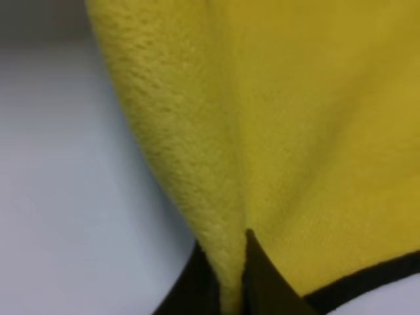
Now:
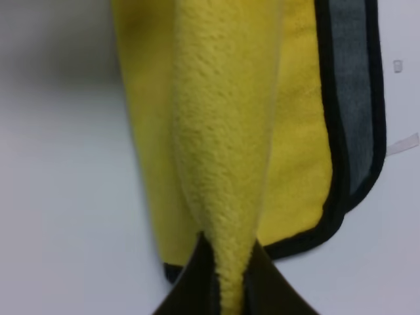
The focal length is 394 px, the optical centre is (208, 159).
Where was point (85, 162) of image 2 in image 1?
[110, 163]
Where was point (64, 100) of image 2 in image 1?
[93, 85]
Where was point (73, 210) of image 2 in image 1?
[89, 219]
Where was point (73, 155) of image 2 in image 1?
[96, 154]
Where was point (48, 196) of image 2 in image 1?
[62, 199]
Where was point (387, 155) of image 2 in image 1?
out of view
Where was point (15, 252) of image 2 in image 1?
[18, 259]
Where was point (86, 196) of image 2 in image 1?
[106, 204]
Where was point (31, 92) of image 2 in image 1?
[54, 72]
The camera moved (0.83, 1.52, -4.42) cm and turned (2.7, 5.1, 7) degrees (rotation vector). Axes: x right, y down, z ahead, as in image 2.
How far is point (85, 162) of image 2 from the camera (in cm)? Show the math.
In image 1: (110, 163)
Lens distortion: small
With the camera's turn undone = (110, 163) rotated by (-2.7, -5.1, -7) degrees = (74, 196)
Parallax in y = 196 - 162 = 34 px
Pixels from centre = 196 - 159 = 37 px
Depth = (focal length * move down - pixels from centre * move ahead) / parallax = (394 * 1.52 - 37 * (-4.42)) / 34 = (598.88 - (-163.54)) / 34 = 762.42 / 34 = 22.4 cm
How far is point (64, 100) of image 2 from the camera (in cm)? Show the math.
In image 1: (93, 85)
Lens distortion: small
With the camera's turn undone = (93, 85) rotated by (-2.7, -5.1, -7) degrees = (48, 119)
Parallax in y = 119 - 100 = 19 px
Pixels from centre = 119 - 159 = -40 px
Depth = (focal length * move down - pixels from centre * move ahead) / parallax = (394 * 1.52 - (-40) * (-4.42)) / 19 = (598.88 - 176.8) / 19 = 422.08 / 19 = 22.2 cm
